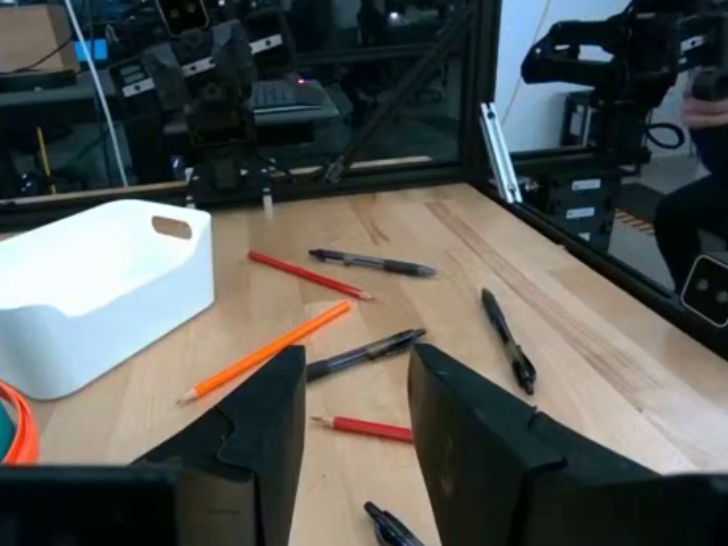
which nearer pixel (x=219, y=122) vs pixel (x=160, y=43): Pixel (x=160, y=43).
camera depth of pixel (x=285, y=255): 55.4 cm.
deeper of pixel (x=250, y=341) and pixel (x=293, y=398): Pixel (x=250, y=341).
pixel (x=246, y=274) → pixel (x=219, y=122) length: 24.0 cm.
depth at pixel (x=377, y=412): 33.2 cm.
